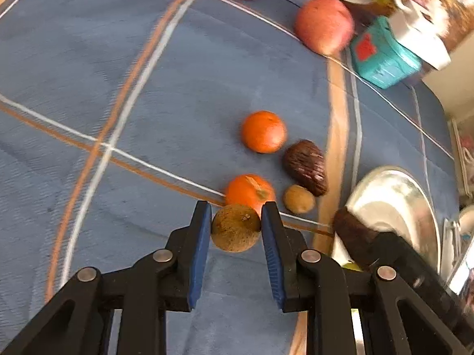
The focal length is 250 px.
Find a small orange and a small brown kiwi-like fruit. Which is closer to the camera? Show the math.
Small orange: at (264, 129), depth ~ 20.1 cm
Small brown kiwi-like fruit: at (236, 224), depth ~ 11.4 cm
Compare the depths: 11.4 < 20.1
Answer: small brown kiwi-like fruit
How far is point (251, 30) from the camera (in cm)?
27.0
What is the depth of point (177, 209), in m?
0.177
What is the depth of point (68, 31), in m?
0.187
